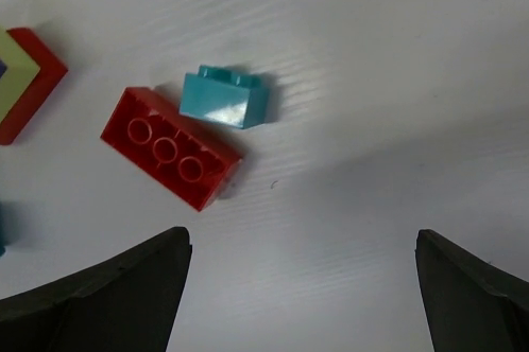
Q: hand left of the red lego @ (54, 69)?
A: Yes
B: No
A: B: No
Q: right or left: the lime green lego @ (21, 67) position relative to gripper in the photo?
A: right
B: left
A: B: left
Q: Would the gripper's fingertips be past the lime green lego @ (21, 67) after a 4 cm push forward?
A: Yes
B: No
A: B: No
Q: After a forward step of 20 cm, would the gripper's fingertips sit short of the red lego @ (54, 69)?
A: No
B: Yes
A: A: No
